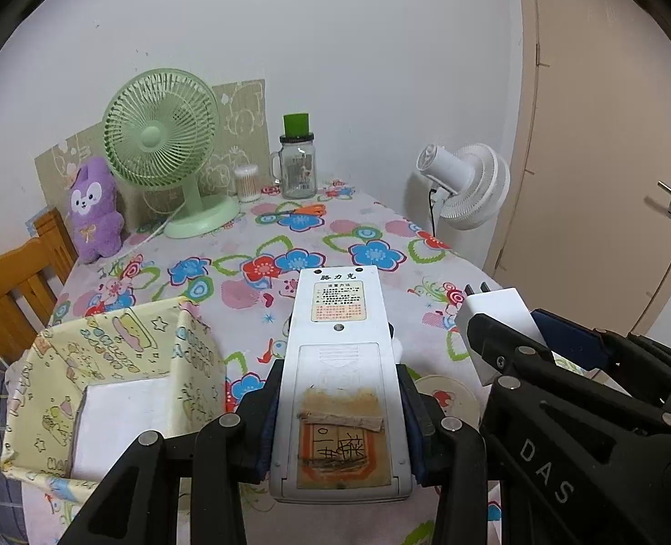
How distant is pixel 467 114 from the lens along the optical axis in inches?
32.22

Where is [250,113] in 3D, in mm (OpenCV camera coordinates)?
(-198, -378, 562)

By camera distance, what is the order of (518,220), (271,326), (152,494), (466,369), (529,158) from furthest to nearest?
(518,220), (529,158), (271,326), (466,369), (152,494)

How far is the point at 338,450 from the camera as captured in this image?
7.2cm

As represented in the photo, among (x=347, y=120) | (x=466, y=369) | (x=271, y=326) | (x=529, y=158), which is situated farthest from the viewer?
(x=529, y=158)

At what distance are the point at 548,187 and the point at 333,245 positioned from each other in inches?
41.46

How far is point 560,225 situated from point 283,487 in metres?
1.291

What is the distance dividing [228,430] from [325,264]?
33.0cm

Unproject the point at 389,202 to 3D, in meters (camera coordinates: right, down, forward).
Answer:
(0.176, -0.233, 0.899)

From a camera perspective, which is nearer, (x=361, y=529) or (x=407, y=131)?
(x=361, y=529)

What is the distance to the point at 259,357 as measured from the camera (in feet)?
0.869

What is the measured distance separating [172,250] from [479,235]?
127.0 centimetres

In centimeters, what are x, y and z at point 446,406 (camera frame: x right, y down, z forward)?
(9.6, 11.3, 20.7)

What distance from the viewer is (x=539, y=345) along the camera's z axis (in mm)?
82

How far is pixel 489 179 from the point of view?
66.0 centimetres

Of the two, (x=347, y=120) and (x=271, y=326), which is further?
(x=347, y=120)

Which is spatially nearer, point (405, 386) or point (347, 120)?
point (405, 386)

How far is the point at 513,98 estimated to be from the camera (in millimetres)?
840

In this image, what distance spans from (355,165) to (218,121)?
1.538 feet

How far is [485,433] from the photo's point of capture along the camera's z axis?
62 mm

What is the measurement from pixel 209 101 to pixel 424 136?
69.1cm

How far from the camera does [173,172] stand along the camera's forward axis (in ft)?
1.254

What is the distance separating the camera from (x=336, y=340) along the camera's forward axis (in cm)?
11.1
